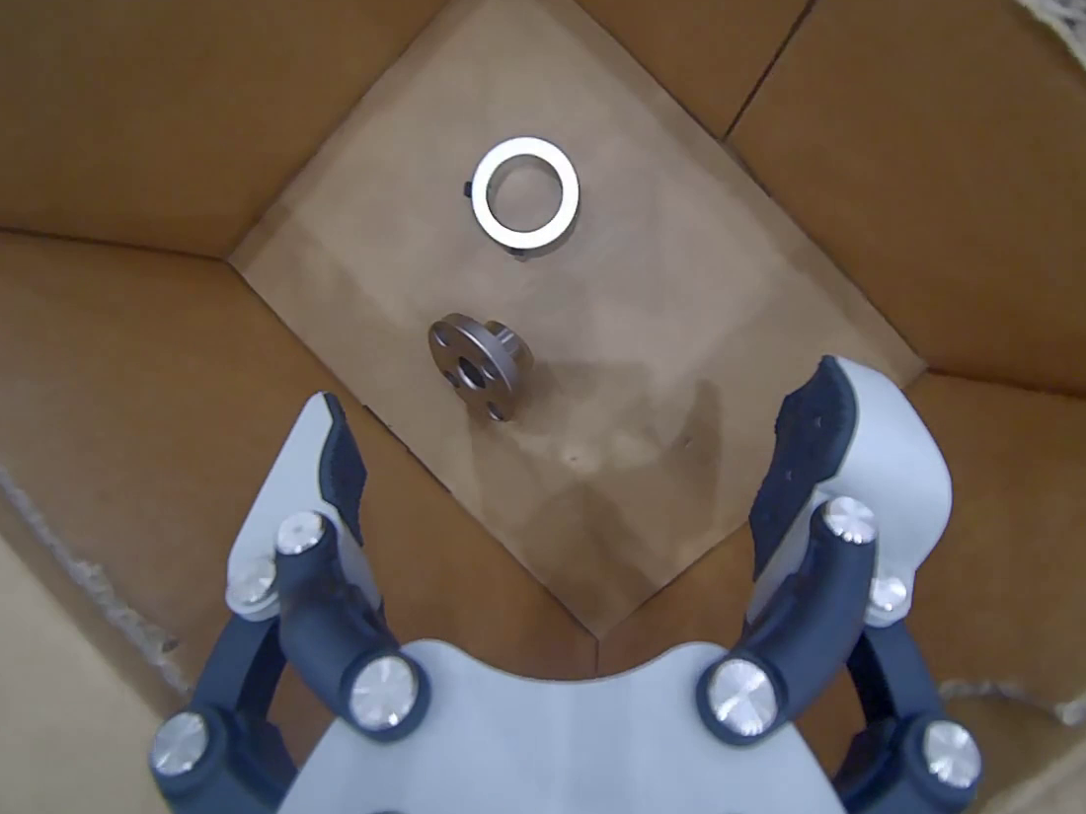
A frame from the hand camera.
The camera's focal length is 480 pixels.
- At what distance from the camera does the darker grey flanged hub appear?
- 0.203 m
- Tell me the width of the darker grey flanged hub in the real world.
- 0.048 m
